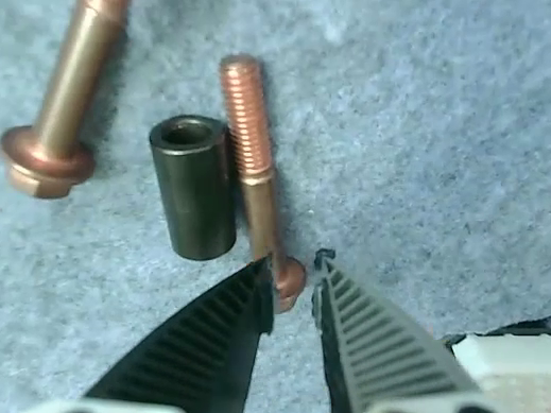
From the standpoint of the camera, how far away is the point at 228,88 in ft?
0.356

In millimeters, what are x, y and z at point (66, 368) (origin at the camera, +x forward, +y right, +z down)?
(180, -76, 59)

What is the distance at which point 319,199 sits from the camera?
0.137 metres

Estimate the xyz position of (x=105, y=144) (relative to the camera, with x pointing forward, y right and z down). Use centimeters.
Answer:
(12.2, -4.3, -1.5)

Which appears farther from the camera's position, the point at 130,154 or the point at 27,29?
the point at 130,154

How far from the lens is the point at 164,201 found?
120 millimetres

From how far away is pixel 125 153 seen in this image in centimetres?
12.4

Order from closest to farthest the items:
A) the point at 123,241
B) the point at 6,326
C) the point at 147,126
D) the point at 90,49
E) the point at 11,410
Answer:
the point at 90,49, the point at 147,126, the point at 123,241, the point at 6,326, the point at 11,410

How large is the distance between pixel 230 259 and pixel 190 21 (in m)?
0.073

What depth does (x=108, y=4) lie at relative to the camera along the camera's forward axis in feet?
0.309

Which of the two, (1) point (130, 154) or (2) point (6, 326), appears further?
(2) point (6, 326)

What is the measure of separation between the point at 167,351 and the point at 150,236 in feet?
0.174

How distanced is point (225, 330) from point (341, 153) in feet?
0.182

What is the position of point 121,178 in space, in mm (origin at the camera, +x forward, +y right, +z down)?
(129, -41, -7)

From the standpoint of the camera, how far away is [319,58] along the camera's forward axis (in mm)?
111

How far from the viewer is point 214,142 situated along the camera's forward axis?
10.9 cm

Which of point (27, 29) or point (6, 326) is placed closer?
point (27, 29)

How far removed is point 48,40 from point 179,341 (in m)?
0.070

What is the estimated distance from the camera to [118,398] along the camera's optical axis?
0.276 feet

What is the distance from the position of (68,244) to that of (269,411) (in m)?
0.117

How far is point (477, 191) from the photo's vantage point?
139mm

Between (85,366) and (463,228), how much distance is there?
142 mm

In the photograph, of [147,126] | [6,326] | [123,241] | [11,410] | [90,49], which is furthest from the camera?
[11,410]
